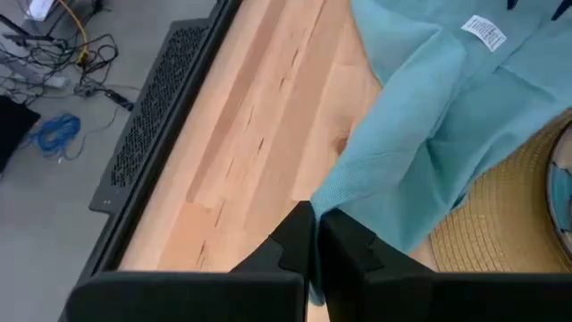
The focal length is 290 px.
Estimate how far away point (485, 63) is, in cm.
28.0
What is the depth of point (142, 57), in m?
1.884
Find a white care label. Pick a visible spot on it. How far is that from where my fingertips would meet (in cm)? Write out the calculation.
Where the fingertips would meet: at (315, 214), depth ≈ 11.0 cm
White care label: at (477, 26), depth ≈ 29.9 cm
Forward = object depth − fingertip depth = 29.9 − 11.0 = 18.9 cm
Right of the fingertips ≈ 18.8 cm
Down from the fingertips ≈ -16.3 cm
Straight-line distance = √(forward² + right² + down²) = √(18.9² + 18.8² + (-16.3)²) = 31.2 cm
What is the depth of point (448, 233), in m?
0.255
